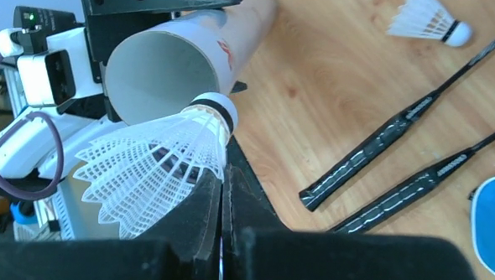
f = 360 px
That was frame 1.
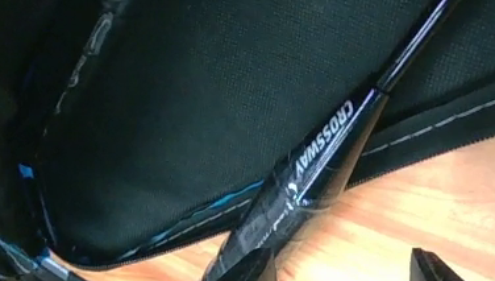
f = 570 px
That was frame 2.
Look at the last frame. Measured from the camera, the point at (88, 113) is 317 mm away.
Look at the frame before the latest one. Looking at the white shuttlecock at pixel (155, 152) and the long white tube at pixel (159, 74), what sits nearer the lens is the white shuttlecock.
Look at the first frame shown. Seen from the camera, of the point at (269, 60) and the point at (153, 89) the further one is the point at (269, 60).
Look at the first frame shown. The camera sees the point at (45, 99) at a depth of 269 mm.
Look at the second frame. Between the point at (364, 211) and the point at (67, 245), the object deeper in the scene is the point at (67, 245).
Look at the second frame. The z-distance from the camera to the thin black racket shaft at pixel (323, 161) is 197 mm.
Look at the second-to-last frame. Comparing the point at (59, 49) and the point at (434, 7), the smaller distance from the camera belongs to the point at (59, 49).
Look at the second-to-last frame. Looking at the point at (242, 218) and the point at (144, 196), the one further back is the point at (144, 196).
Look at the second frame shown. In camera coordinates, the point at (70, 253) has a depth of 376 mm.
